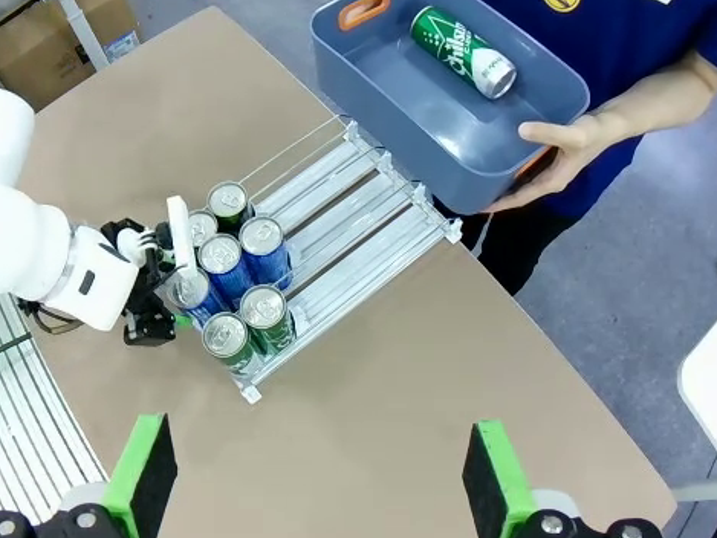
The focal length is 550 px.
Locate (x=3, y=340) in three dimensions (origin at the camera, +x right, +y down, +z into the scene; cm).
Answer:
(-64.9, 13.0, 85.9)

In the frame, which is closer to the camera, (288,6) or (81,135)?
(81,135)

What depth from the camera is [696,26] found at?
51.6 cm

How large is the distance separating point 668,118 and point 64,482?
102.3cm

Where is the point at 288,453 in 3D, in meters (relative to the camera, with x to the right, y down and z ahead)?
(-0.088, 0.237, 0.676)

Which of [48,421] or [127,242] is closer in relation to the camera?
[127,242]

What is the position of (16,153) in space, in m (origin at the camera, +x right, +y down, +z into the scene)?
(-0.301, -0.104, 0.414)

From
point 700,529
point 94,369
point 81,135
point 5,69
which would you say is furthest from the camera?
point 5,69

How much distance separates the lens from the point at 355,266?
77.0cm

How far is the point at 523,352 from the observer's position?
730mm

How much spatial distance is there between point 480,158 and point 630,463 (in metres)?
0.463

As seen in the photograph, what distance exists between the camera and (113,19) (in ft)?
5.932

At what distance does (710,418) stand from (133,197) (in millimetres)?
963

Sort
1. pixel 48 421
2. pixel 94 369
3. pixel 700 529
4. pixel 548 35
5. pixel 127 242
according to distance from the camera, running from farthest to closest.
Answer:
pixel 700 529 → pixel 48 421 → pixel 94 369 → pixel 548 35 → pixel 127 242

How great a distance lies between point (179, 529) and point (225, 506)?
0.071 m

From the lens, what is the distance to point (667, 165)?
76.05 inches

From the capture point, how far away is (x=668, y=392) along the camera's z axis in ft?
5.295

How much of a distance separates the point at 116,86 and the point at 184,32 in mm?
170

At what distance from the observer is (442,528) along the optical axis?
2.102 ft

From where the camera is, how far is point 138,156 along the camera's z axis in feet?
2.791

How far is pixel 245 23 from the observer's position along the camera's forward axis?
83.41 inches

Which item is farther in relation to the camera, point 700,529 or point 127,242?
point 700,529

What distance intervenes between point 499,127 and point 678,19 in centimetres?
26.1
